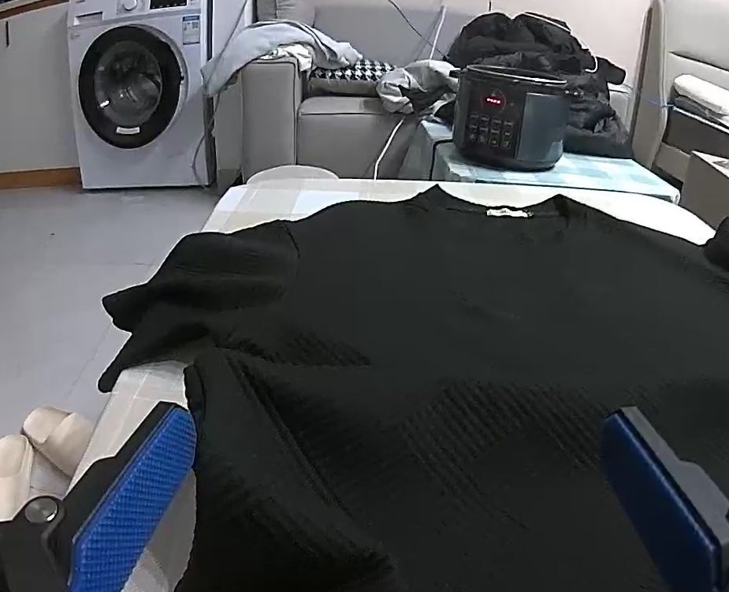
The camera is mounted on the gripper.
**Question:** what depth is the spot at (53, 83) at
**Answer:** approximately 1834 millimetres

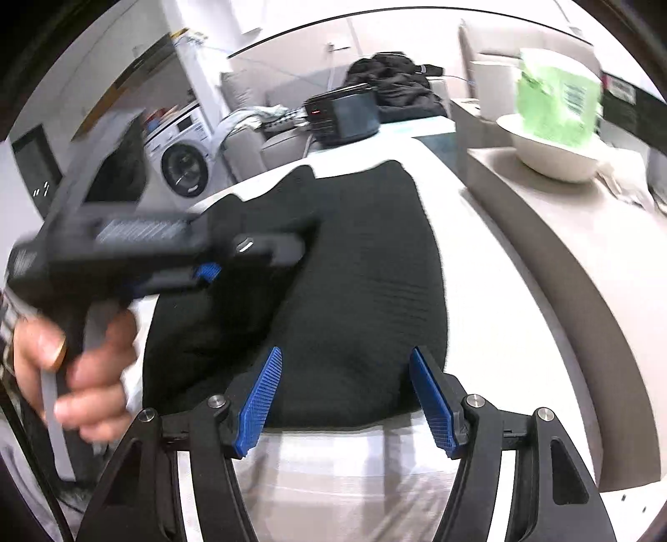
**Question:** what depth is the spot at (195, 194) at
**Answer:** approximately 1809 millimetres

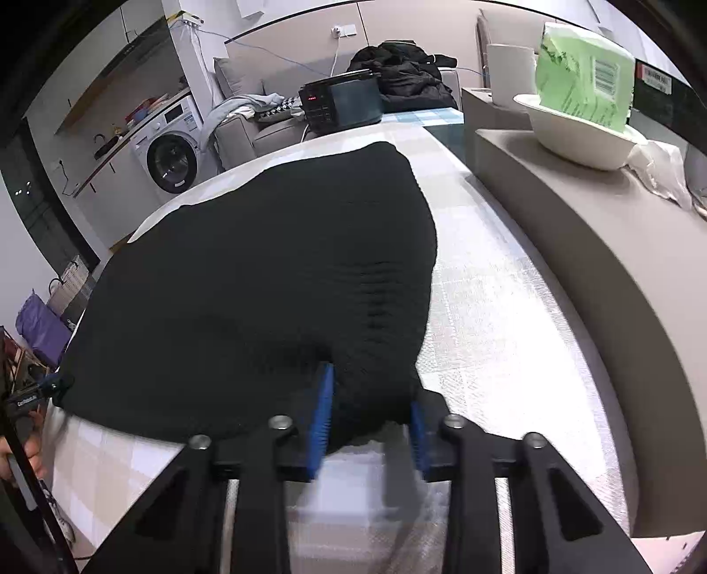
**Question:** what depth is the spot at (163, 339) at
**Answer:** approximately 178 millimetres

